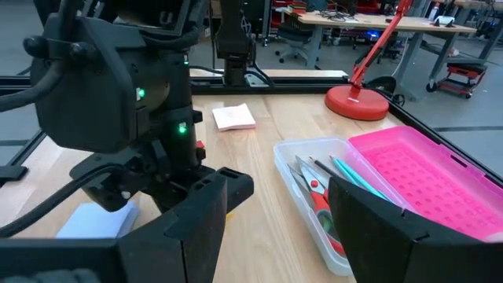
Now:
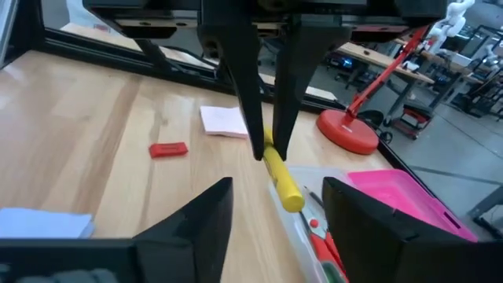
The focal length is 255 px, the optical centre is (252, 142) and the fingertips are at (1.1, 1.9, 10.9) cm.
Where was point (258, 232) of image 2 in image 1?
[267, 197]
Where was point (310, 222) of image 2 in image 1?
[311, 183]
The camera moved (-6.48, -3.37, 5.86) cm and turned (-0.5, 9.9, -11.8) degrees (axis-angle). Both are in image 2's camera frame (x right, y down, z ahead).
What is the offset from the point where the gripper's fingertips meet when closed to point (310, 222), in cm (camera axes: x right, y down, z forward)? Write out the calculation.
Match in image 1: (311, 183)
Lens distortion: small
With the camera's turn undone = (311, 183) rotated by (0.5, -9.9, 11.8) degrees = (257, 186)
Shift in x = 257 - 310 = -53 px
Pixels from centre = 257 - 252 = 5 px
Depth = (focal length × move right - pixels from centre × move ahead) / shift = (255 × (-6.48) - 5 × 5.86) / (-53) = (-1652.4 - 29.3) / (-53) = -1681.7 / (-53) = 31.7 cm
Right of the camera ≈ 7.2 cm
Down from the camera ≈ 10.1 cm
From the fingertips = (right, down, depth) - fingertips = (7.2, 10.1, 31.7) - (1.1, 1.9, 10.9) = (6.1, 8.2, 20.8) cm
Between the fingers? no
